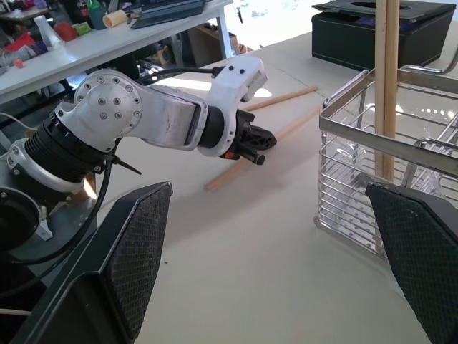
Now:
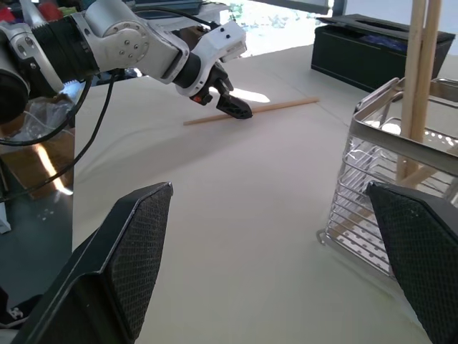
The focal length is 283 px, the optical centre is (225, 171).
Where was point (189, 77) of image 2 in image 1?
moved
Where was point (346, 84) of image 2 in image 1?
[347, 69]
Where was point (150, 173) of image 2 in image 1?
[161, 176]
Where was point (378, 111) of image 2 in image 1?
[353, 102]
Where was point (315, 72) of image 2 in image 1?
[315, 60]
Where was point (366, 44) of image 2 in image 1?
[362, 27]
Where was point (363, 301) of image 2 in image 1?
[355, 279]
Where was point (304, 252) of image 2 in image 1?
[301, 238]
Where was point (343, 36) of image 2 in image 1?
[339, 22]
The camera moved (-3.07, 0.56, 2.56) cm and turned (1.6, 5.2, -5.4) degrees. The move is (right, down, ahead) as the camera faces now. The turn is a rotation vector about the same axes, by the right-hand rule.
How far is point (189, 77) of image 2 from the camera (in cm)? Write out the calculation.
In image 1: it moved, so can't triangulate
Depth by eye ≈ 37.6 cm
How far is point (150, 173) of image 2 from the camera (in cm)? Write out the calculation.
In image 1: (161, 176)
Lens distortion: small
Without the rotation = (161, 176) rotated by (-1.6, -5.2, 5.4) degrees = (133, 177)
Shift in x = 133 - 150 = -17 px
Pixels from centre = 133 - 225 = -92 px
Depth = (focal length · move right - pixels from centre · move ahead) / shift = (283 · (-3.07) - (-92) · 2.56) / (-17) = (-868.81 - (-235.52)) / (-17) = -633.29 / (-17) = 37.3 cm
